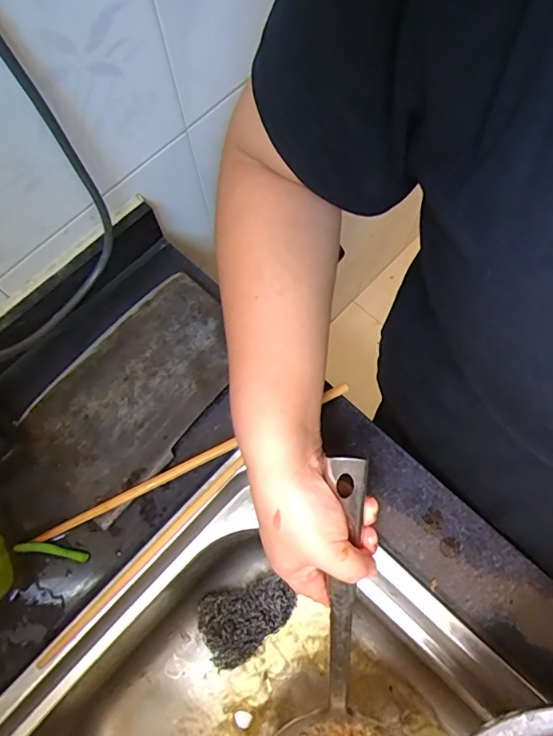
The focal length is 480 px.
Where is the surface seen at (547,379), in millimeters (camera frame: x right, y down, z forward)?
(102, 4, 180)

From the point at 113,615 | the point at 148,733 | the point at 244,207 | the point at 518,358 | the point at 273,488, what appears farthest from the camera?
the point at 148,733

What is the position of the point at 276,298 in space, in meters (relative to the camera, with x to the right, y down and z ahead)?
(0.000, -0.043, 0.296)

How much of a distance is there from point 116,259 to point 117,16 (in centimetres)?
18.2

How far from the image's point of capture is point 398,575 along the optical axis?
1.152 ft

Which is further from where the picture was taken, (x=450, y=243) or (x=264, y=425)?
(x=264, y=425)

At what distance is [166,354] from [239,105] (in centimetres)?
19.4

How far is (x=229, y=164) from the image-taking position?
318 millimetres

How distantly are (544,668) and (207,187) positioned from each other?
47.2 cm

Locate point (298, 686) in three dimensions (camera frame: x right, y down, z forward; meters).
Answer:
(0.022, 0.325, 0.488)

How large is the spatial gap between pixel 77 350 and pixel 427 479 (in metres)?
0.31

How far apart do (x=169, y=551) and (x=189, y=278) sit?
8.79 inches

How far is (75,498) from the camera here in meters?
0.37

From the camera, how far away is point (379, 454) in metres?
0.38

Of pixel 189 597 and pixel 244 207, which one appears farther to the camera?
pixel 189 597

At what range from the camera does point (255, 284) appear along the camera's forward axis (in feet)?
0.97

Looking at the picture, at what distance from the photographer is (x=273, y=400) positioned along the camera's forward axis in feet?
0.94

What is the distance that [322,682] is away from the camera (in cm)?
48.8

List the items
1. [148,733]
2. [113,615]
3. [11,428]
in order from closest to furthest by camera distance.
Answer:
[113,615], [11,428], [148,733]

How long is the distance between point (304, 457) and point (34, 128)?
0.26m

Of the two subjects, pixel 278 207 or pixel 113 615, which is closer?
pixel 278 207

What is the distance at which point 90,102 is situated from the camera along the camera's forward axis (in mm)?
319

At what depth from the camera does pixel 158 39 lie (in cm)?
32.9
